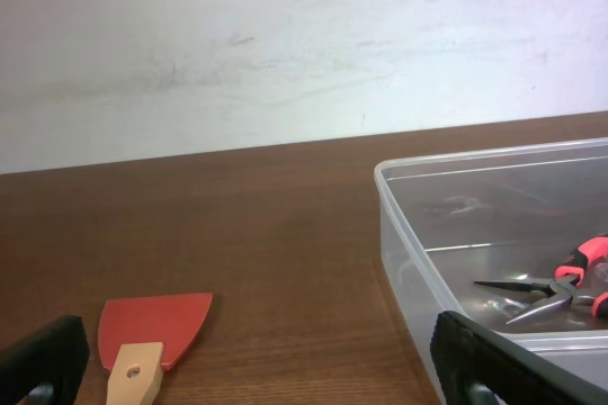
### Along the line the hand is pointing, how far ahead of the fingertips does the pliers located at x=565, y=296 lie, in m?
about 0.146 meters

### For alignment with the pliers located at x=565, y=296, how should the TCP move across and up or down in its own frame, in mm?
232 millimeters to the right, 112 millimeters down

